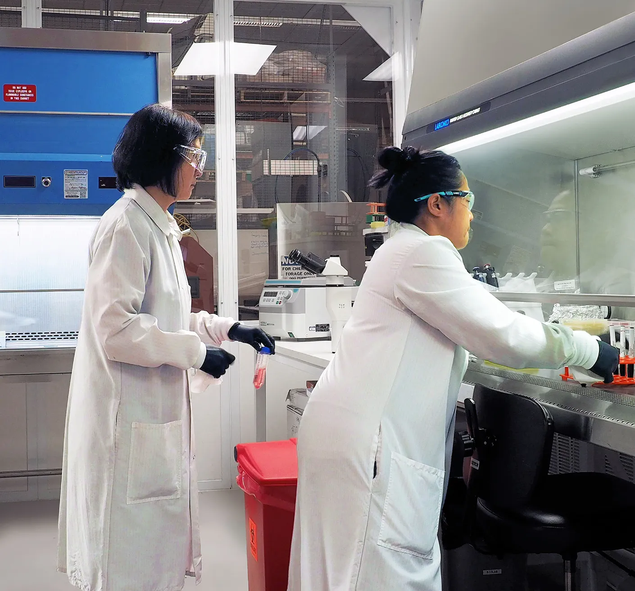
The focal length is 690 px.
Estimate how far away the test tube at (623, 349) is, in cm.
163.3
